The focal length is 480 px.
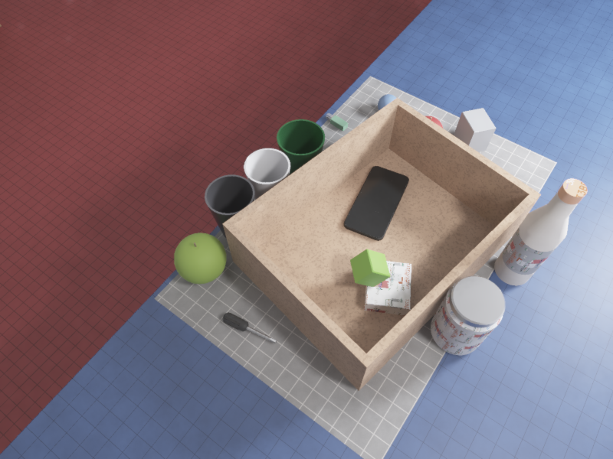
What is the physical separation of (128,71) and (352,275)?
161.6 cm

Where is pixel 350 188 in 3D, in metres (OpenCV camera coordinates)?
(0.083, -0.078, 0.915)

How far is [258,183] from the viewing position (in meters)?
0.791

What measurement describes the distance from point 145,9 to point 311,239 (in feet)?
6.160

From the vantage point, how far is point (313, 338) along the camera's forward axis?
2.415 ft

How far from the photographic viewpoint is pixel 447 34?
1.164m

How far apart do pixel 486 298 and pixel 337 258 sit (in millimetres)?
264

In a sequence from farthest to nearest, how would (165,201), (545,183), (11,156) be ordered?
1. (11,156)
2. (165,201)
3. (545,183)

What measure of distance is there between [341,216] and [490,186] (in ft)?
0.852

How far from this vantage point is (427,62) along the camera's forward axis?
1.111 metres

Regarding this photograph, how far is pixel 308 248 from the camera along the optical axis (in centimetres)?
84.6

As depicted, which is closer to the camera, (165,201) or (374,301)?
(374,301)

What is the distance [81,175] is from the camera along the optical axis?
171.0 centimetres

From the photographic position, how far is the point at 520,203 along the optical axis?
75.2 centimetres

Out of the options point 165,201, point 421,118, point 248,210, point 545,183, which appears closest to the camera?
point 248,210

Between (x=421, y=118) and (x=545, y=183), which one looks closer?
(x=421, y=118)

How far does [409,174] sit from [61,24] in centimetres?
197.8

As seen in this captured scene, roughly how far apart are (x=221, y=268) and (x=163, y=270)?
0.790m

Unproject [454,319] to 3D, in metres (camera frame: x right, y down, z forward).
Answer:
(0.203, 0.124, 0.663)

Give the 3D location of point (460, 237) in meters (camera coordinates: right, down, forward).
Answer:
(0.273, 0.014, 0.856)

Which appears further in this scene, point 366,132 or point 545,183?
point 545,183

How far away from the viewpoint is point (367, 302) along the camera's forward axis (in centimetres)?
75.9

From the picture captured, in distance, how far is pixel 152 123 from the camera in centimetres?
184.3
